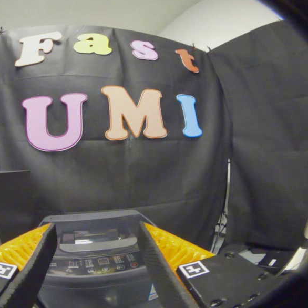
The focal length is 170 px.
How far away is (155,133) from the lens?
2.667ft

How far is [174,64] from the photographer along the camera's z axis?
1.008m

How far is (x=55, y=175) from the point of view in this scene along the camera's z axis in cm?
57.5

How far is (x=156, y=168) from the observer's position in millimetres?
803

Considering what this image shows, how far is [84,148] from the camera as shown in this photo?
0.645 metres

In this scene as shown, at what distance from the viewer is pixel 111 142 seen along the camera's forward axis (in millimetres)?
705

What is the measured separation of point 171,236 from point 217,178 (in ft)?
3.313

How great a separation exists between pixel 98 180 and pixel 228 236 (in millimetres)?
1049

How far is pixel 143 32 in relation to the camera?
1017mm

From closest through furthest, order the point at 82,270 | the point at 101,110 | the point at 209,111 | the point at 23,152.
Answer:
the point at 82,270 < the point at 23,152 < the point at 101,110 < the point at 209,111

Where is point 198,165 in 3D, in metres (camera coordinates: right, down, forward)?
(0.248, 0.072, 0.939)

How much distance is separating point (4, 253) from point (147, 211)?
75.3 cm

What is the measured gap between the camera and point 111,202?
68.4cm

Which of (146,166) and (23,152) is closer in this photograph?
(23,152)

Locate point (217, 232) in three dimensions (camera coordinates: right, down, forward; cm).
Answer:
(51.4, 63.2, 108.2)

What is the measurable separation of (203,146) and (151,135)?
0.354m

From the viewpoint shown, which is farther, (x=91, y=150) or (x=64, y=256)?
(x=91, y=150)
